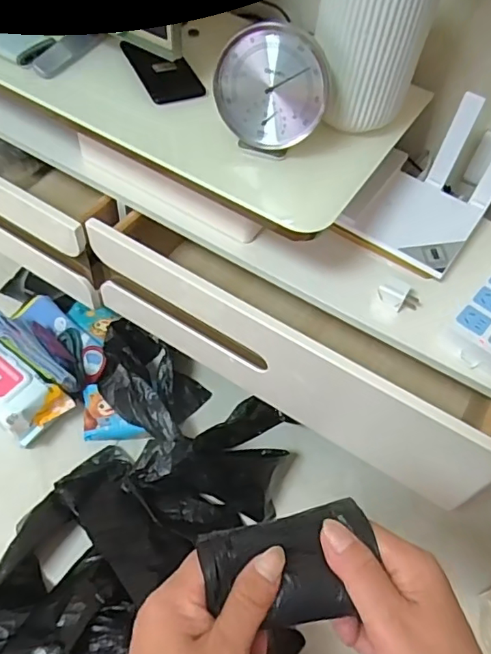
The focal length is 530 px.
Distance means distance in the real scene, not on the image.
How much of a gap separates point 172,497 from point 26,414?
0.808 feet

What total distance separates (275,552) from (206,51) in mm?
608

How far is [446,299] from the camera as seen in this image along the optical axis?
2.255ft

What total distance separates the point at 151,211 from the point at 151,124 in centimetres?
11.8

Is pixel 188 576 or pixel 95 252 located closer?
pixel 188 576

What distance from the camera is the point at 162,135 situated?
73.1cm

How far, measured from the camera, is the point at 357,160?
65.2 cm

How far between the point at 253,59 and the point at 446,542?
2.403ft

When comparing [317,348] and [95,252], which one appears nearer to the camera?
[317,348]

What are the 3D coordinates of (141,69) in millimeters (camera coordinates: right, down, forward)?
(-133, -330, 671)

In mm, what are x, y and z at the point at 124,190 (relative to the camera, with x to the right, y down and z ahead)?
(-173, -196, 753)

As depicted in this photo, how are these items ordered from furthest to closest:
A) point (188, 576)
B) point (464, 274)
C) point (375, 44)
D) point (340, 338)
point (340, 338) > point (464, 274) > point (375, 44) > point (188, 576)

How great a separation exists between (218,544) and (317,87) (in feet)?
1.520

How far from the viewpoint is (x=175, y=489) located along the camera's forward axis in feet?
2.582

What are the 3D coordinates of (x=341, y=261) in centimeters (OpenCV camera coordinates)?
(12.9, -8.9, 71.2)

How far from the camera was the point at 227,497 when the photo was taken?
2.550 ft

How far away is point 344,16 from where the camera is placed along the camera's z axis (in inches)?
20.99

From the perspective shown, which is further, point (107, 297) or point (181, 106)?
point (107, 297)

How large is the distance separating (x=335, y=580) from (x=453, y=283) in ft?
1.691

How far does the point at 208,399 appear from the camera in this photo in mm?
893

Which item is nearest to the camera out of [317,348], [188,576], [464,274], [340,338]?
[188,576]

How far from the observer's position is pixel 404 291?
2.118 feet

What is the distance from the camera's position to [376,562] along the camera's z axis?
0.933ft
